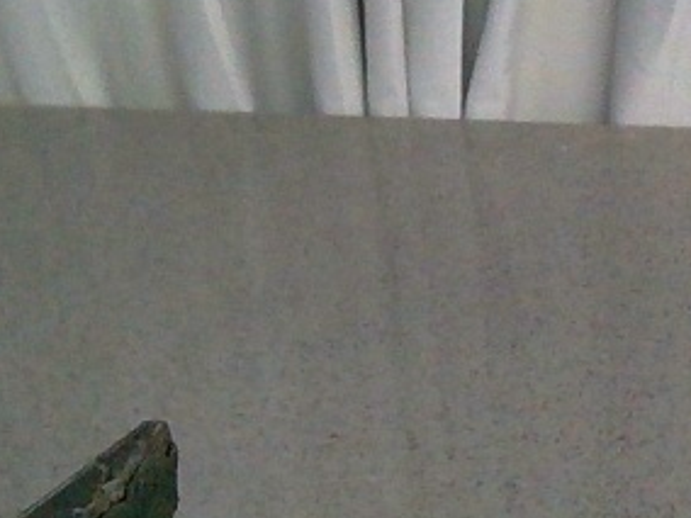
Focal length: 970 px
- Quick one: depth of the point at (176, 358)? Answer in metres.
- Around 0.505 metres
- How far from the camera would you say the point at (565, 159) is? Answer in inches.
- Around 25.0 inches
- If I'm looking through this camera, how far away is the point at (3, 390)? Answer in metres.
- Around 0.502 metres
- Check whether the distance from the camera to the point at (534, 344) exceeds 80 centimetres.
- No
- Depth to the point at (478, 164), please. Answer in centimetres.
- Around 64.6 centimetres
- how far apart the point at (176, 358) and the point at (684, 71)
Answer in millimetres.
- Around 373 millimetres
